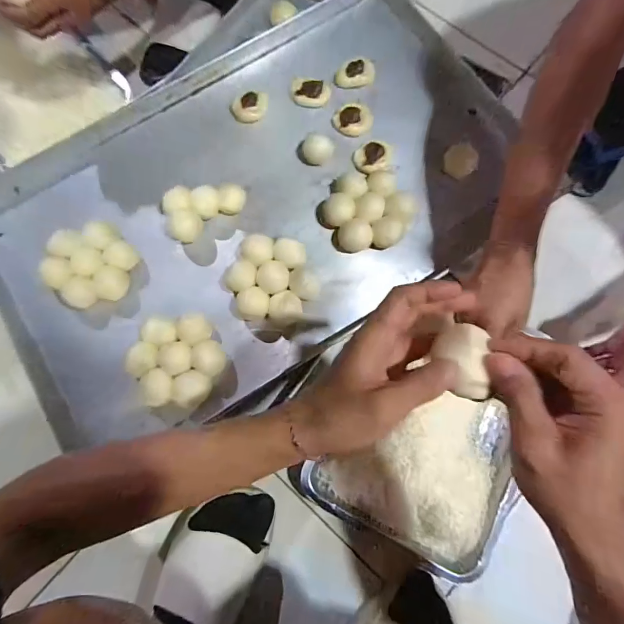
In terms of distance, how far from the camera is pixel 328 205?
1.697 feet

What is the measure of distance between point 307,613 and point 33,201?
67.5 cm

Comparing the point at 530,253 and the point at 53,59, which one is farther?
the point at 53,59

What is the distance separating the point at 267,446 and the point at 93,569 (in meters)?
0.436

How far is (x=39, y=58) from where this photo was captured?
0.591 metres

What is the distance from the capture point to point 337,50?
0.612 meters

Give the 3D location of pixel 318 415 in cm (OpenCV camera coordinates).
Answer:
(0.4, 7.0, 25.6)

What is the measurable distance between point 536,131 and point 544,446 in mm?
327

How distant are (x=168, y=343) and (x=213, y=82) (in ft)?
1.328

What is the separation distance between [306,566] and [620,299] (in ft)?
1.965

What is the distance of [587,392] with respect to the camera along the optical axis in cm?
22.1

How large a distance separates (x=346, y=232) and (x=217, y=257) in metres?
0.183

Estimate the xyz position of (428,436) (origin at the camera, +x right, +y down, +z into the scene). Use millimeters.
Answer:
(143, 153, 465)

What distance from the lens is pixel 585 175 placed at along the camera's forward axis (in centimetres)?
61.2

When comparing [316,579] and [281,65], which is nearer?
[316,579]

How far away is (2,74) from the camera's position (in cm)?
59.0

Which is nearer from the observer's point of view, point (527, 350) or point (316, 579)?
point (527, 350)

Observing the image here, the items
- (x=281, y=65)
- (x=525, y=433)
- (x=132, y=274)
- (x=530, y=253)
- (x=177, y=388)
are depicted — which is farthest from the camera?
(x=281, y=65)

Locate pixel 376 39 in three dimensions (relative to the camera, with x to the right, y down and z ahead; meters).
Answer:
(0.103, -0.436, 0.610)

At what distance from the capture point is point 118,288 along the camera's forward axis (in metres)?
0.506

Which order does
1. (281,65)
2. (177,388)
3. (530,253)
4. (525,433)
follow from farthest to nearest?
(281,65) → (177,388) → (530,253) → (525,433)

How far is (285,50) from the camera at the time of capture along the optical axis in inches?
23.55

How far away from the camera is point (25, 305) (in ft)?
1.621
